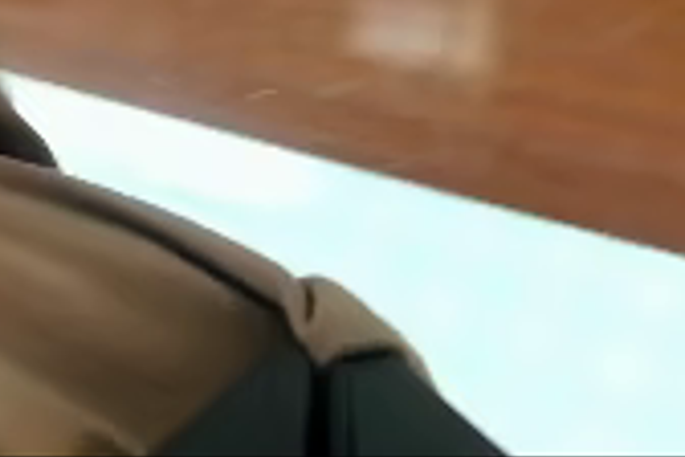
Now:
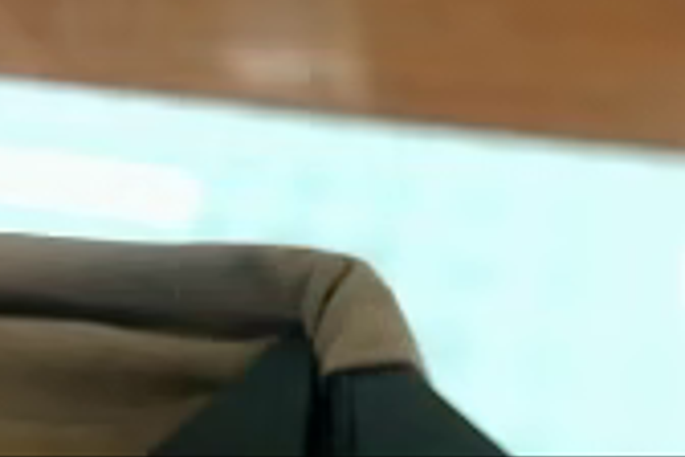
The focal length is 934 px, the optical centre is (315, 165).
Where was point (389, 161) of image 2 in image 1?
[476, 251]
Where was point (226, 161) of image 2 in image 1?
[303, 229]
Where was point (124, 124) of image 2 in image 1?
[204, 173]
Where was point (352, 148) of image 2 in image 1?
[438, 232]
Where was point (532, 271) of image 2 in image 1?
[619, 406]
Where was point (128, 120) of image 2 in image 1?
[209, 169]
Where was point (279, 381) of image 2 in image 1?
on the gripper
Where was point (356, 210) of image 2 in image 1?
[434, 305]
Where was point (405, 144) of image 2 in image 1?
[496, 234]
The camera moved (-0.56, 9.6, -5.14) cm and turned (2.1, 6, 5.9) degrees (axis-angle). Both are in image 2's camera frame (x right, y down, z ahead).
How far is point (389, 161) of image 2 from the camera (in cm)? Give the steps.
In image 1: (476, 251)
Lens distortion: small
Without the rotation = (476, 251) rotated by (-2.1, -6, -5.9) degrees = (387, 272)
Parallax in y = 272 - 161 = 111 px
Pixels from centre = 272 - 165 = 107 px
Depth = (focal length × move down - pixels from centre × move ahead) / parallax = (934 × 9.6 - 107 × (-5.14)) / 111 = (8966.4 - (-549.98)) / 111 = 9516.38 / 111 = 85.7 cm
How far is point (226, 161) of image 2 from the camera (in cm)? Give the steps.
In image 1: (303, 229)
Lens distortion: small
Without the rotation = (303, 229) rotated by (-2.1, -6, -5.9) degrees = (213, 270)
Parallax in y = 270 - 161 = 109 px
Pixels from centre = 270 - 165 = 105 px
Depth = (focal length × move down - pixels from centre × move ahead) / parallax = (934 × 9.6 - 105 × (-5.14)) / 109 = (8966.4 - (-539.7)) / 109 = 9506.1 / 109 = 87.2 cm
